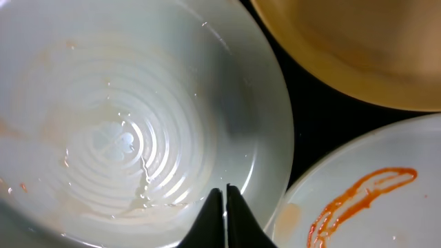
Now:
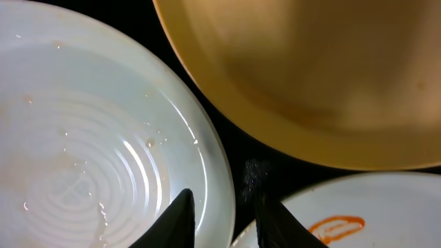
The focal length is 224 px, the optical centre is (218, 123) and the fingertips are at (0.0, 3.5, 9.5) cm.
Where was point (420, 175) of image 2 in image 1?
out of view
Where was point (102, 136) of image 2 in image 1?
[148, 85]
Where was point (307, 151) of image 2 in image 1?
[370, 94]
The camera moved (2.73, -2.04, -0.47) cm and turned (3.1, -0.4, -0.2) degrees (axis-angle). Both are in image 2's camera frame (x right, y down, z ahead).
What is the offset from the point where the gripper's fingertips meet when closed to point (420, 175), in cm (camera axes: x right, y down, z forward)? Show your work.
Same point in image 1: out of view, so can't triangulate
Depth: about 10.4 cm
Right of the camera = (x - centre x) * depth / focal length = (420 - 218) * 10.4 / 224 = 9.4 cm
Down from the camera = (y - centre y) * depth / focal length = (175 - 123) * 10.4 / 224 = 2.4 cm
From the fingertips = (right, down, depth) - fingertips = (9.4, 2.4, 10.4) - (0.0, 3.5, 9.5) = (9.4, -1.1, 0.9) cm
Between the fingers? no
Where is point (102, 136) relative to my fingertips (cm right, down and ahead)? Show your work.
Same point in image 1: (148, 85)
Lens distortion: small
Without the rotation = (148, 85) rotated by (-3.1, 0.4, 0.2) degrees = (150, 97)
Parallax in x = 150 - 102 = 48 px
Pixels from centre = 150 - 218 = -68 px
Depth = (focal length * move right - pixels from centre * move ahead) / parallax = (224 * 2.73 - (-68) * (-0.47)) / 48 = (611.52 - 31.96) / 48 = 579.56 / 48 = 12.1 cm
Right of the camera = (x - centre x) * depth / focal length = (102 - 218) * 12.1 / 224 = -6.3 cm
Down from the camera = (y - centre y) * depth / focal length = (136 - 123) * 12.1 / 224 = 0.7 cm
From the fingertips = (right, down, depth) - fingertips = (-6.3, 0.7, 12.1) - (0.0, 3.5, 9.5) = (-6.3, -2.8, 2.6) cm
Between the fingers? no
